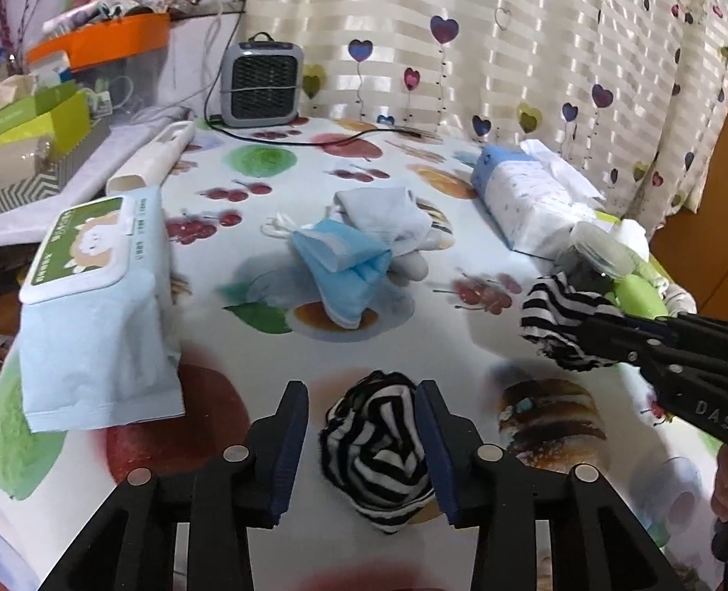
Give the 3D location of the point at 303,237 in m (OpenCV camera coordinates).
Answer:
(-0.039, -0.037, 0.210)

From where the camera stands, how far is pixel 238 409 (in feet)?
0.508

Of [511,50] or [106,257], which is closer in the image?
[106,257]

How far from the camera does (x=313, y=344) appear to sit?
191mm

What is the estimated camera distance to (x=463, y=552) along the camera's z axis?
0.388 ft

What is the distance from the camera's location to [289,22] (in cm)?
43.6

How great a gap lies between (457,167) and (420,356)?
337 millimetres

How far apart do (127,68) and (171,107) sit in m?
0.139

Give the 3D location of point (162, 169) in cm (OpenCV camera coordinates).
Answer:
(-20.5, -13.1, 27.7)

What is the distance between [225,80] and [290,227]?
296 mm

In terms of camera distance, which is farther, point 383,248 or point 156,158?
point 156,158

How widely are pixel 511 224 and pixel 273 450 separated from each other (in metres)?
0.294

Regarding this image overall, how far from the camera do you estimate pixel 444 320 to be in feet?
0.731

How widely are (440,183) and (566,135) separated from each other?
543 mm

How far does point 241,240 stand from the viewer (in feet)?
0.805

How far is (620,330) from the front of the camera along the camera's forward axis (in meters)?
0.133

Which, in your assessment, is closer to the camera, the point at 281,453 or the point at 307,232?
the point at 281,453

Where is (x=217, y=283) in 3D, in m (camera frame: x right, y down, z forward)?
(-0.100, -0.009, 0.211)

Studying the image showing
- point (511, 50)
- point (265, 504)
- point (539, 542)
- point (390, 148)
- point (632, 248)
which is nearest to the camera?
point (265, 504)

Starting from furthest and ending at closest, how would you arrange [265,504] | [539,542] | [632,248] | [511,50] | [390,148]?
[511,50] > [390,148] > [632,248] > [539,542] > [265,504]

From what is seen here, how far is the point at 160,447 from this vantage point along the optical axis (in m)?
0.130

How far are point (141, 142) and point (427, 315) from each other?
0.496 metres

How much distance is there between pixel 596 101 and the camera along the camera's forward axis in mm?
601
